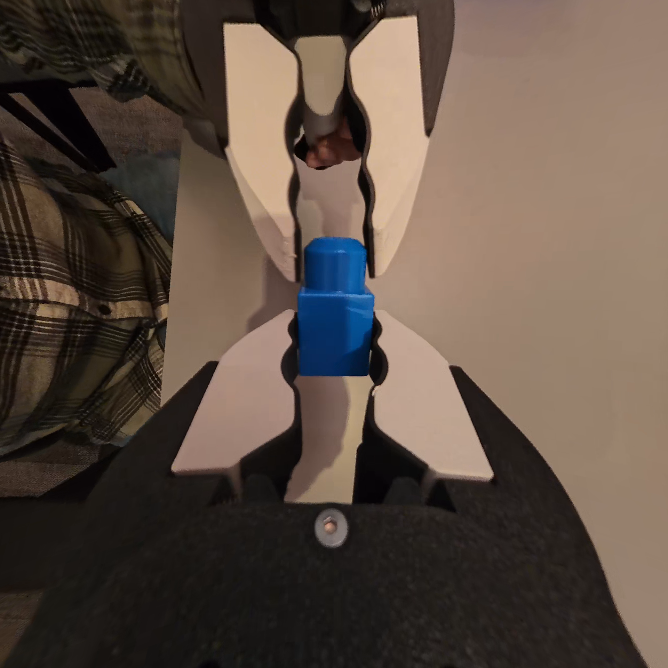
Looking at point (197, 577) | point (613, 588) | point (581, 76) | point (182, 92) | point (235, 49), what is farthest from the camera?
point (581, 76)

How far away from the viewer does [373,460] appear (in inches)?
2.93

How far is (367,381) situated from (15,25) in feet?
1.264

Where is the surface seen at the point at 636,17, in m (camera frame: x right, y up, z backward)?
(0.336, 0.351, -0.311)

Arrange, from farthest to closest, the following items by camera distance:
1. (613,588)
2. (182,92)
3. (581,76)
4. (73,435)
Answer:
(73,435)
(581,76)
(613,588)
(182,92)

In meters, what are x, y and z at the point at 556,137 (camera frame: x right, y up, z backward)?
(0.238, 0.210, -0.299)

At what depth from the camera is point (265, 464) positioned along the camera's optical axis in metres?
0.067

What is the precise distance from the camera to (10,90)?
33.7 centimetres

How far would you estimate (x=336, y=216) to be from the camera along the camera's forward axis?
0.933 feet

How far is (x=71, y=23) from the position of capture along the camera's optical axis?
194mm

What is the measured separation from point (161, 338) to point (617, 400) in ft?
1.816

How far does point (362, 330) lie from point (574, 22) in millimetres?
465

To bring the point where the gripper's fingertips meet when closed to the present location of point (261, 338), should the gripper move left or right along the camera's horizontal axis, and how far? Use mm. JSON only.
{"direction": "left", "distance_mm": 27}

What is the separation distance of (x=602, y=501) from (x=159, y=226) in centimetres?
63.6

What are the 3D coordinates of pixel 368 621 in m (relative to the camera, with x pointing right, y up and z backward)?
(0.005, -0.040, -0.039)

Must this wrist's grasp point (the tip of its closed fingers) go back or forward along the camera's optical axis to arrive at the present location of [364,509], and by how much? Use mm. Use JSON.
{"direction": "back", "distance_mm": 92}

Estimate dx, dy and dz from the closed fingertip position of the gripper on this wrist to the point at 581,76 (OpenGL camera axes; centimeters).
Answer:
(26.9, 27.1, -16.1)

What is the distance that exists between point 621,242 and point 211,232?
16.78 inches

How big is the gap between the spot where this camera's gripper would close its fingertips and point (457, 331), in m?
0.188

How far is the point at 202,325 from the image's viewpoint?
0.892 ft

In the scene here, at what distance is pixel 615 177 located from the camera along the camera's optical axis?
30.0cm

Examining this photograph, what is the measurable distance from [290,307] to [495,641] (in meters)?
0.257

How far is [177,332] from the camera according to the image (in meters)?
0.271

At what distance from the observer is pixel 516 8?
305 mm

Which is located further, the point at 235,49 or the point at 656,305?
the point at 656,305

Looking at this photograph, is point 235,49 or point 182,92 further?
point 182,92

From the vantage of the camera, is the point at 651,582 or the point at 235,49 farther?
the point at 651,582
